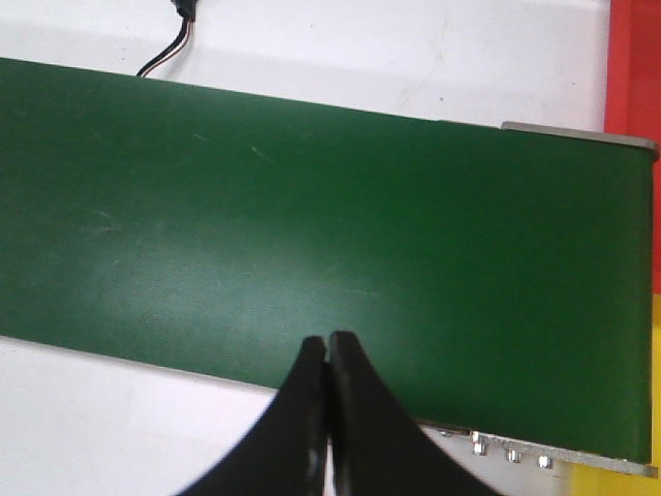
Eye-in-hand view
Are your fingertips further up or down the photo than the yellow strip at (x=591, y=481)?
Up
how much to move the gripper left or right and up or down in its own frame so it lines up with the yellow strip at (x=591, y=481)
Right by 5.1 in / down by 5.3 in
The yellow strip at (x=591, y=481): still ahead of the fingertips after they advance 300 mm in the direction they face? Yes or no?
No
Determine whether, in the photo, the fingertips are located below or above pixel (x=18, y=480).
Above
